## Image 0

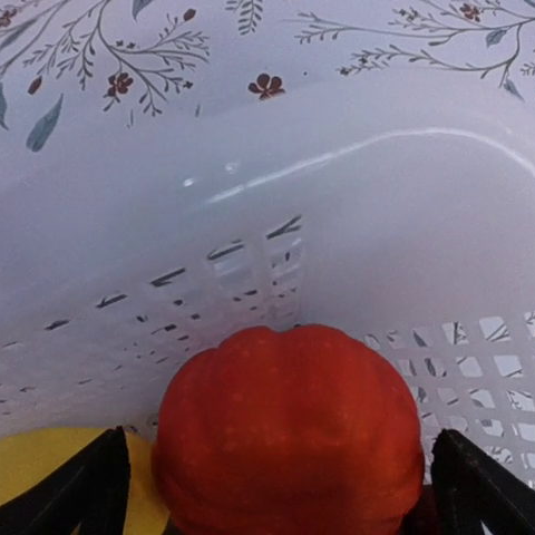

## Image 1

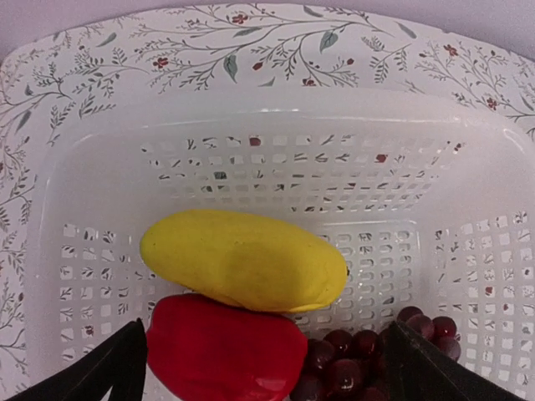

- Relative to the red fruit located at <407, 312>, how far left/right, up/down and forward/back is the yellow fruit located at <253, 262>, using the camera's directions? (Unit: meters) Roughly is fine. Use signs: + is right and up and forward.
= [-0.10, 0.05, -0.03]
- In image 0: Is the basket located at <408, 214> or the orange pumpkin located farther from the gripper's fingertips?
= basket
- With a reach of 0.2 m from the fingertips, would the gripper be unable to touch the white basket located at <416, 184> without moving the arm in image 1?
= no
